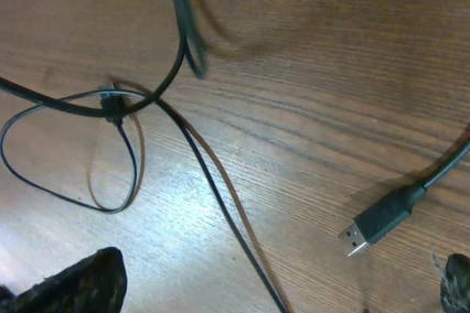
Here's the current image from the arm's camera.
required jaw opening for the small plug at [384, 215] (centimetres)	1.5
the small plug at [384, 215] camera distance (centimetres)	17.6
